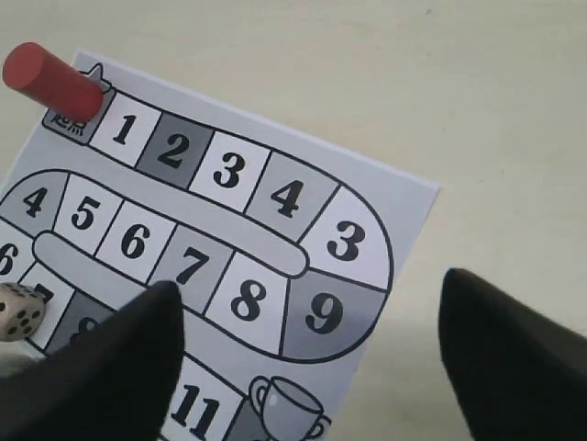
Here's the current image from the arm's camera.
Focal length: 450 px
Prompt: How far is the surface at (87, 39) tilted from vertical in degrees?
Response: 90°

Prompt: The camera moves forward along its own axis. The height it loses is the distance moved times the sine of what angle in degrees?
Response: 68°

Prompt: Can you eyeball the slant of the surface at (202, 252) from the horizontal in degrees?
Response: 1°

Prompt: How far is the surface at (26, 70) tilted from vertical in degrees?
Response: 86°

